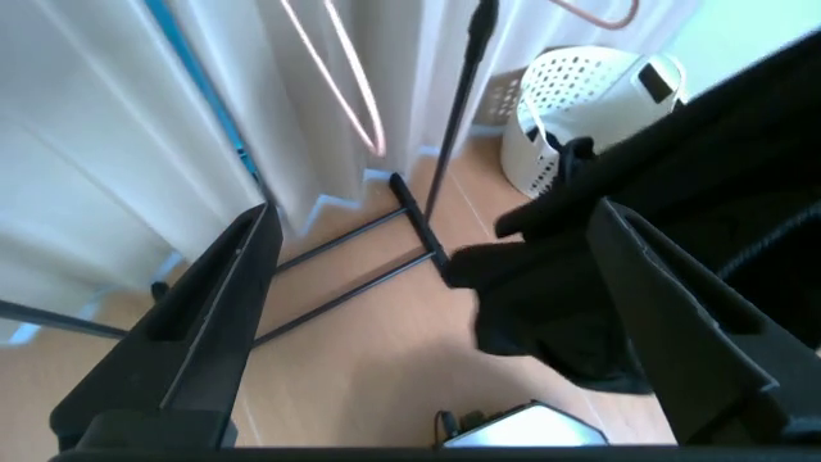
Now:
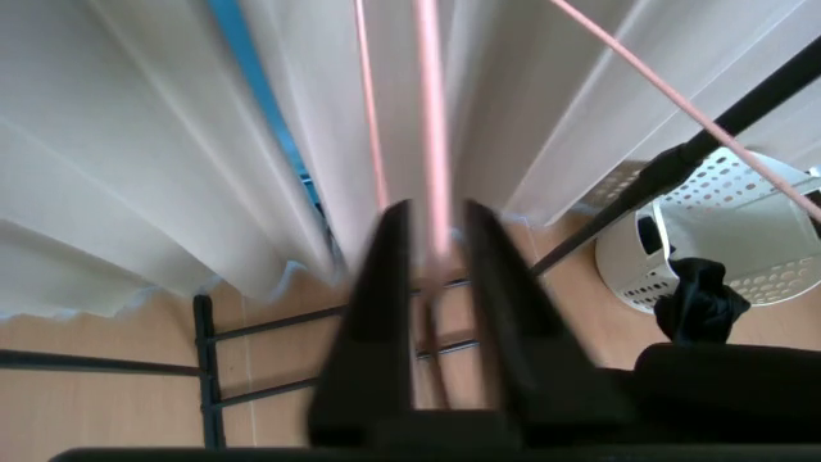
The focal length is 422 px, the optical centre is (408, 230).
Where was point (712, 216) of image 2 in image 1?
[584, 111]
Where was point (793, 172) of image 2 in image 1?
[628, 56]
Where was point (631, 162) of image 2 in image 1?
[505, 74]
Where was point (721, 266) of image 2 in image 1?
[589, 139]
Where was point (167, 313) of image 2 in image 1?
[130, 311]
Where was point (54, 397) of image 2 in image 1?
[35, 415]
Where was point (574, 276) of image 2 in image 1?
[488, 188]
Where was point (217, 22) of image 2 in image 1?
out of view
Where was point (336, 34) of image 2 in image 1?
out of view
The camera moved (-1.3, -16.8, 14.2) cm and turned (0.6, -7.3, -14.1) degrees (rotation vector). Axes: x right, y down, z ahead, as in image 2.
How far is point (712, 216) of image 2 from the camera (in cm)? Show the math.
Match in image 1: (584, 111)
Lens distortion: small
Without the rotation = (584, 111) rotated by (-0.6, 7.3, 14.1) degrees = (676, 164)
Shift in y = 164 − 216 = -52 px
Pixels from centre = 164 − 230 = -66 px
Depth = (focal length × move down − pixels from centre × move ahead) ÷ shift = (422 × (-16.8) − (-66) × 14.2) ÷ (-52) = (-7089.6 − (-937.2)) ÷ (-52) = -6152.4 ÷ (-52) = 118.3 cm
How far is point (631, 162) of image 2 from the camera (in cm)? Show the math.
Match in image 1: (505, 74)
Lens distortion: small
Without the rotation = (505, 74) rotated by (-0.6, 7.3, 14.1) degrees = (599, 108)
Shift in y = 108 − 162 = -54 px
Pixels from centre = 108 − 230 = -122 px
Depth = (focal length × move down − pixels from centre × move ahead) ÷ shift = (422 × (-16.8) − (-122) × 14.2) ÷ (-54) = (-7089.6 − (-1732.4)) ÷ (-54) = -5357.2 ÷ (-54) = 99.2 cm
